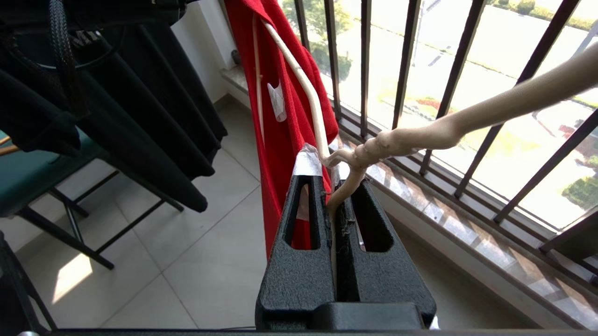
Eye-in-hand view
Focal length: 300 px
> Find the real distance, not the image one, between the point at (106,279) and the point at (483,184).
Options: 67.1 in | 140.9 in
67.1 in
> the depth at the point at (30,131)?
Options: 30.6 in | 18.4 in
18.4 in
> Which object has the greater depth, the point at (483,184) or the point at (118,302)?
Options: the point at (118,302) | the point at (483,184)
the point at (118,302)
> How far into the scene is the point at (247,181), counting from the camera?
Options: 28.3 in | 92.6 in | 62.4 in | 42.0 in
62.4 in
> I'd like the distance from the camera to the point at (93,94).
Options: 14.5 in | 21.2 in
21.2 in
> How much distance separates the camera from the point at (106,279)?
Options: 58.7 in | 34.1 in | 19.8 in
58.7 in
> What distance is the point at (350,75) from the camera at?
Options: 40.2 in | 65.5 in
40.2 in
